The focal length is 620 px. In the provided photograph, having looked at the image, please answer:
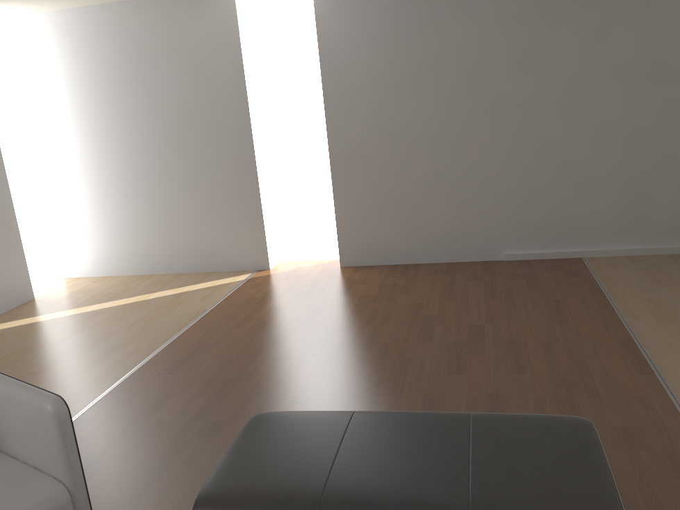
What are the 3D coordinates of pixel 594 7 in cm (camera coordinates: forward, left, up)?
(486, -201, 195)

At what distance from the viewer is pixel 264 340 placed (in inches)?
163

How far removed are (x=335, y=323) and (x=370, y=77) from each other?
7.51 ft

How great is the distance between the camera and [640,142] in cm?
503

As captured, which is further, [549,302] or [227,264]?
[227,264]

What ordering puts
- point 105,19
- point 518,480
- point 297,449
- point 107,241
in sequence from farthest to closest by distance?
point 107,241 → point 105,19 → point 297,449 → point 518,480

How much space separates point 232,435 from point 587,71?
4.00 meters

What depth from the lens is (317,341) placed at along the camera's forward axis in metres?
4.03

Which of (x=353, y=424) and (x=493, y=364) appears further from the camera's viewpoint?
(x=493, y=364)

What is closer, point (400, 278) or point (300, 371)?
point (300, 371)

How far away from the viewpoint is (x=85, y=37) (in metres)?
5.81

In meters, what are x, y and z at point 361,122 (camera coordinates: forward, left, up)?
(5.47, -0.19, 1.18)

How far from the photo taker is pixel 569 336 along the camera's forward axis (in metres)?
3.70

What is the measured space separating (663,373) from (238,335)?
2.62 m

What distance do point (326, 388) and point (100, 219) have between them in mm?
3905

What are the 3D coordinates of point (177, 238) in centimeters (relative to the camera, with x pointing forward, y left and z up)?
(613, 161, 17)

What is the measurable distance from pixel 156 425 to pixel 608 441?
6.97 feet

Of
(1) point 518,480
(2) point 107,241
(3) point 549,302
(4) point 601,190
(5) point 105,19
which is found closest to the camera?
(1) point 518,480

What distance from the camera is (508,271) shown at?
5.16 meters

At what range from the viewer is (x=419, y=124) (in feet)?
17.6

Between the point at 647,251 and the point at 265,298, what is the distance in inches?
128

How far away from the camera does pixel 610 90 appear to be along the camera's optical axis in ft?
16.4

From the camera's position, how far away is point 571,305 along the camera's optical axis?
4219mm
